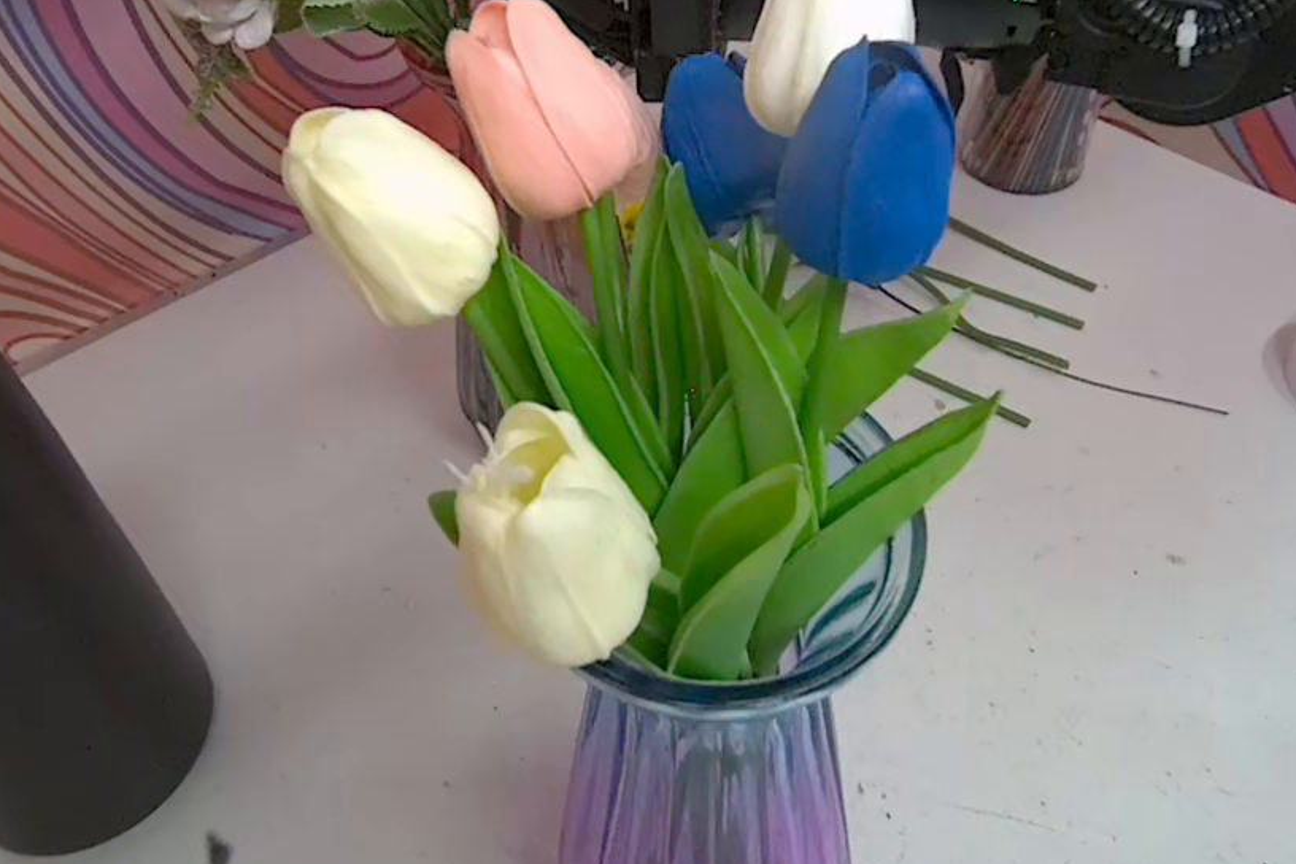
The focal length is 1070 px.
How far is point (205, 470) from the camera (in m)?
0.56
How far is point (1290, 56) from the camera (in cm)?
31.4
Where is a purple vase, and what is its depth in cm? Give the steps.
Location: (702, 829)
Edge pixels: (576, 745), (842, 799)
Size in pixels = √((842 - 576)² + (799 - 745)²) = 271 px
Actual size ≈ 7.8 cm
Depth = focal length × actual size / size in pixels = 1070 × 7.8 / 271 = 30.8 cm
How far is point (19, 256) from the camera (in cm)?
62.1
